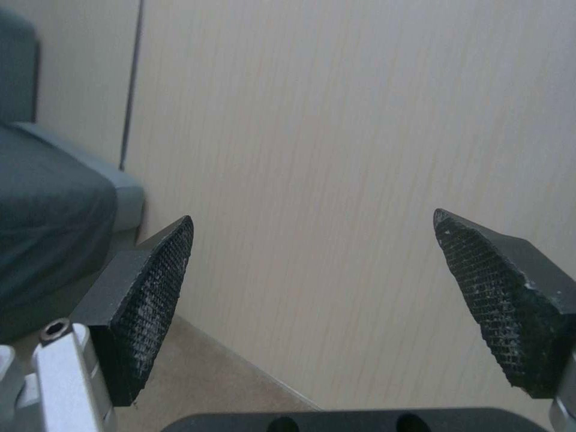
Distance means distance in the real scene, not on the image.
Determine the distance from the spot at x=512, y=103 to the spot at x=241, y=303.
72.1 cm
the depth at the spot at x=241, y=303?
85.9 cm
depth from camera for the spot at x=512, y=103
50.1 cm
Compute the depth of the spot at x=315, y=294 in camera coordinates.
75.4 cm
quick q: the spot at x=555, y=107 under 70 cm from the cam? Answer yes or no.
yes
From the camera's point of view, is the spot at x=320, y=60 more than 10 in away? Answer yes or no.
yes
